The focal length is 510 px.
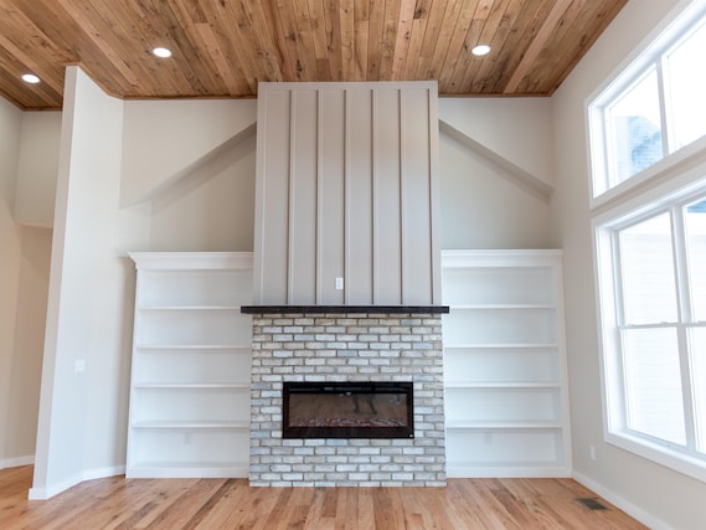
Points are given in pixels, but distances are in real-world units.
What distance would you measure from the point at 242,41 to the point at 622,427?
13.9ft

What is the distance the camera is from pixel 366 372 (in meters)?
4.53

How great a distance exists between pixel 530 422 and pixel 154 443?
3.59m

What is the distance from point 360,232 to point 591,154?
2.05 meters

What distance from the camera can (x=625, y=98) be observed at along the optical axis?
3.86 meters

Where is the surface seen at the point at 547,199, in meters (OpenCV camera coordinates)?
(2.02, -0.68, 5.26)

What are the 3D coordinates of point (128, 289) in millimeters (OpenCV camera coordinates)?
(-2236, 247, 5029)

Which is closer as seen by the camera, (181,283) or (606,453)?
(606,453)

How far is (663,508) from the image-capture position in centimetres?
329

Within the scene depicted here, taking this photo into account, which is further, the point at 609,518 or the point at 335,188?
the point at 335,188

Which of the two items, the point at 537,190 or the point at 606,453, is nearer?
the point at 606,453

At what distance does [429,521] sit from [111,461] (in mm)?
3044

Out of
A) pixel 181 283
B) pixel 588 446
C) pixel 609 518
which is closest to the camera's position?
pixel 609 518

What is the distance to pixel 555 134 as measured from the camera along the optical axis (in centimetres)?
500

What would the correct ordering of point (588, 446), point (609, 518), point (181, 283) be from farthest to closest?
point (181, 283)
point (588, 446)
point (609, 518)

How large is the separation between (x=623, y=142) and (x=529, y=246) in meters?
1.56

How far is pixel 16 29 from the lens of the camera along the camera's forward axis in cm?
388

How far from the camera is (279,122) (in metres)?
4.84

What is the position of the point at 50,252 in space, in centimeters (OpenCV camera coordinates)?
(-318, -13, 530)

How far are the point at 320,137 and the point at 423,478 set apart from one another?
322 cm

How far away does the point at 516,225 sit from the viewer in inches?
208

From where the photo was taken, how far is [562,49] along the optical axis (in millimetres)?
4230

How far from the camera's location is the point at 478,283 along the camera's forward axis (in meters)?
5.11
